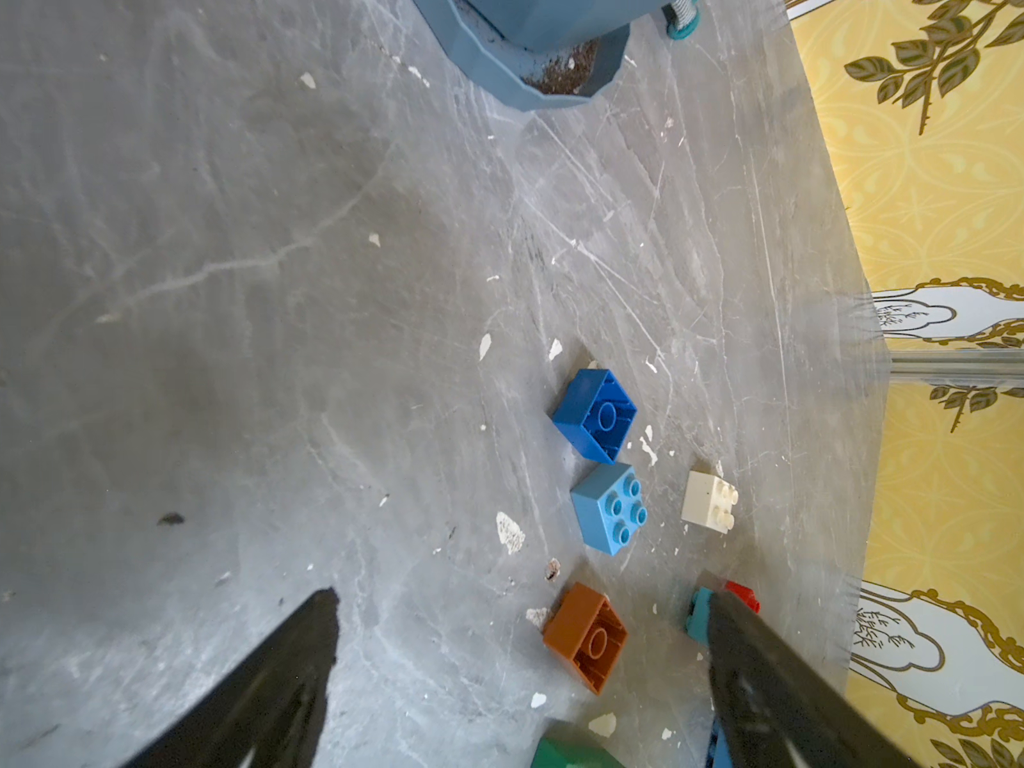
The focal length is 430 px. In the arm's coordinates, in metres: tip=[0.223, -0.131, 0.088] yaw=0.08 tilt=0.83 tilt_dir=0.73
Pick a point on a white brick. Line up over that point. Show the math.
White brick: pixel (708, 500)
Going straight down, the gripper lands at: (372, 521)
Error right in the picture ≈ 0.219 m
Error up in the picture ≈ -0.031 m (measured in the arm's xy plane; from this camera angle, the point appears above the landing spot)
Picture right, in the arm's axes = (cos(yaw), sin(yaw)) = (cos(0.08), sin(0.08)) = (0.997, 0.080)
Picture up, in the arm's axes = (-sin(yaw), cos(yaw)) = (-0.080, 0.997)
Move = error right * picture right + error up * picture up = 0.219 * (0.997, 0.080) + (-0.031) * (-0.080, 0.997) = (0.221, -0.013) m
New position = tip + move = (0.223, -0.131) + (0.221, -0.013) = (0.444, -0.144) m
Distance to move = sqrt(0.221^2 + (-0.013)^2) = 0.221 m
Lined up to begin with (within 0.02 m)? 0.221 >= 0.02, so no
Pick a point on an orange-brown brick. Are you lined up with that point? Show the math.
Orange-brown brick: pixel (587, 634)
Going straight down, the gripper lands at: (372, 521)
Error right in the picture ≈ 0.096 m
Error up in the picture ≈ -0.067 m
Picture right, in the arm's axes = (cos(yaw), sin(yaw)) = (cos(0.08), sin(0.08)) = (0.997, 0.080)
Picture up, in the arm's axes = (-sin(yaw), cos(yaw)) = (-0.080, 0.997)
Move = error right * picture right + error up * picture up = 0.096 * (0.997, 0.080) + (-0.067) * (-0.080, 0.997) = (0.101, -0.059) m
New position = tip + move = (0.223, -0.131) + (0.101, -0.059) = (0.324, -0.190) m
Distance to move = sqrt(0.101^2 + (-0.059)^2) = 0.117 m
Lined up (within 0.02 m)? 0.117 >= 0.02, so no
